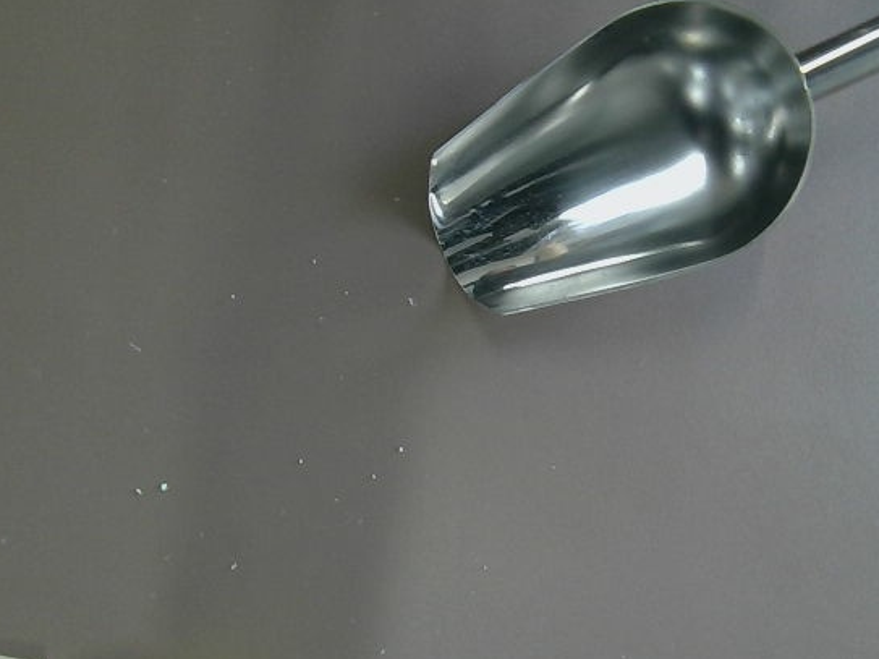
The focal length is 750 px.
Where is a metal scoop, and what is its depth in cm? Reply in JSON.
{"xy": [649, 154], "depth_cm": 28.7}
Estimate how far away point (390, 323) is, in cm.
31.8
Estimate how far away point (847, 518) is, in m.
0.318
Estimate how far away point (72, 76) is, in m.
0.317
